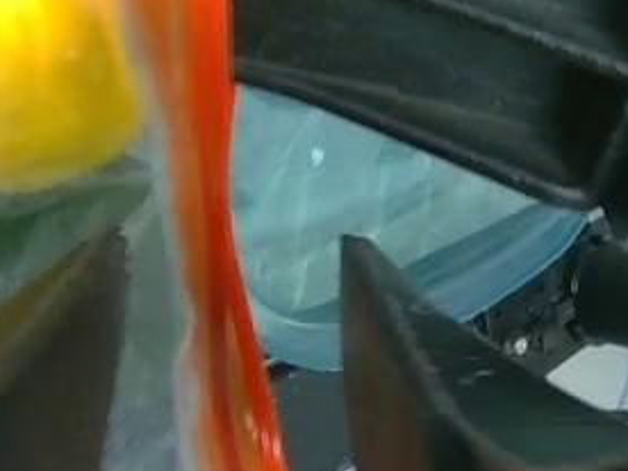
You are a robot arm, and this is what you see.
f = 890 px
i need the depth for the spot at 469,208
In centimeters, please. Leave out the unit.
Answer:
50.0
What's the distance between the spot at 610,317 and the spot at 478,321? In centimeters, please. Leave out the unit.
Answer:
8.7
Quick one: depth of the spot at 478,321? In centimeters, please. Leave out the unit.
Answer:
50.6
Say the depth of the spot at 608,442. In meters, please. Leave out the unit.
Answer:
0.071
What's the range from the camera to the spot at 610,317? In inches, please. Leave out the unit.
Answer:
21.1
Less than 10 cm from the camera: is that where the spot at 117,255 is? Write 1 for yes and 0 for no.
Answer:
0
